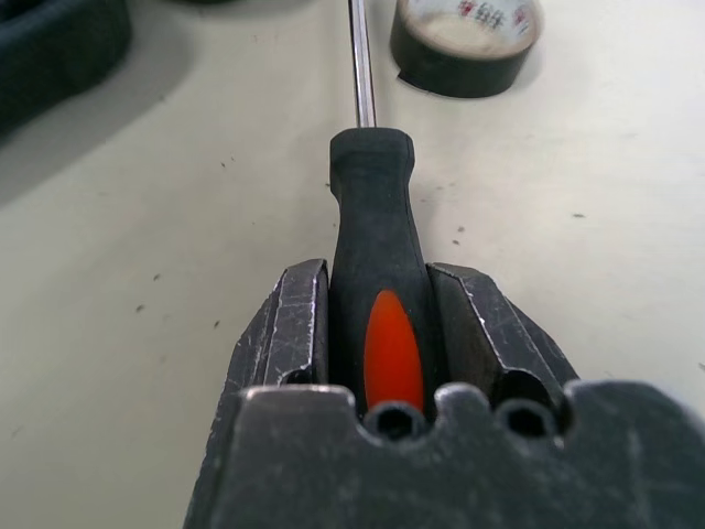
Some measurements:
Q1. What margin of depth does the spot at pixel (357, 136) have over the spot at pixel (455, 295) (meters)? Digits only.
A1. 0.024

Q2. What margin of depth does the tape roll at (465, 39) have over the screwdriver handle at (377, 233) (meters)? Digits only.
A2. 0.053

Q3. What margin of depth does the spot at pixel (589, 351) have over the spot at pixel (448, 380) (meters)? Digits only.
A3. 0.029

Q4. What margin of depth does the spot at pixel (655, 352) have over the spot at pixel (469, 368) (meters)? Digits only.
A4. 0.039

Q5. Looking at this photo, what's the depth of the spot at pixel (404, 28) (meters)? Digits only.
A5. 0.144

